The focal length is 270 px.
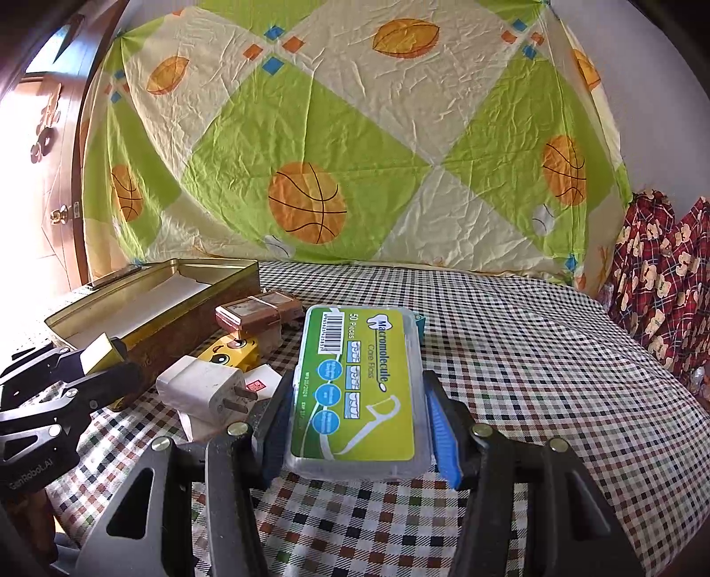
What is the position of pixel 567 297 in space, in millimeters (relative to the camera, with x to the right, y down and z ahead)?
(392, -16, 400)

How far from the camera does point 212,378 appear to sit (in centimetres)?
13.6

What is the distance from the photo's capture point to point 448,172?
442 millimetres

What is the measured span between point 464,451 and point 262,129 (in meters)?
0.565

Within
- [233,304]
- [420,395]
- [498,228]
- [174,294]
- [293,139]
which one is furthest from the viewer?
[498,228]

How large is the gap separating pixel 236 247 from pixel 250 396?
0.493 meters

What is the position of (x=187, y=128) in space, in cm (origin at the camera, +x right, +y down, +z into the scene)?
(-37.4, -38.7, 41.3)

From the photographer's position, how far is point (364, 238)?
1.641 ft

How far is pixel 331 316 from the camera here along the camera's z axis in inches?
4.81

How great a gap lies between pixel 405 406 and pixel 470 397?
0.133m

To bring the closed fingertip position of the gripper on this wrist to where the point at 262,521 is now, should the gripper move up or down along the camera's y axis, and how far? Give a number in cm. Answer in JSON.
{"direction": "down", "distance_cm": 7.2}

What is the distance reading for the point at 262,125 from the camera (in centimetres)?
41.9

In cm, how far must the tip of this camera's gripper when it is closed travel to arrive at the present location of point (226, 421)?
8.1

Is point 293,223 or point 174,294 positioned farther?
point 293,223

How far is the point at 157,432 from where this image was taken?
0.138m

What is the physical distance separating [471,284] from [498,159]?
256mm

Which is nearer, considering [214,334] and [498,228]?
[214,334]

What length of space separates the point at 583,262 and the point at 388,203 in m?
0.454

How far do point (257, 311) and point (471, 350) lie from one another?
21.2 cm

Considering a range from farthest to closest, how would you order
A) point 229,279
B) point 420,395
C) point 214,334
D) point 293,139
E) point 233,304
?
point 293,139, point 229,279, point 214,334, point 233,304, point 420,395

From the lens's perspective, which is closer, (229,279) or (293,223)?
(229,279)

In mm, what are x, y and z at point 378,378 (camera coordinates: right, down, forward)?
(8, 28, 101)

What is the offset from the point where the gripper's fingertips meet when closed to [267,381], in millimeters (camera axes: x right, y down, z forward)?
(-62, 14, 41)

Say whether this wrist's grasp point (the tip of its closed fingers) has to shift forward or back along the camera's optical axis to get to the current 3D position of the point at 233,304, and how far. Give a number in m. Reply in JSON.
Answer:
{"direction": "forward", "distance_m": 0.100}

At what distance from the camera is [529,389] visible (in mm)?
199

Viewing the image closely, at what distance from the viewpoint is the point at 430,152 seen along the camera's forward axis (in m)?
0.431

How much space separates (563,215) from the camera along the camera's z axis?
1.427 feet
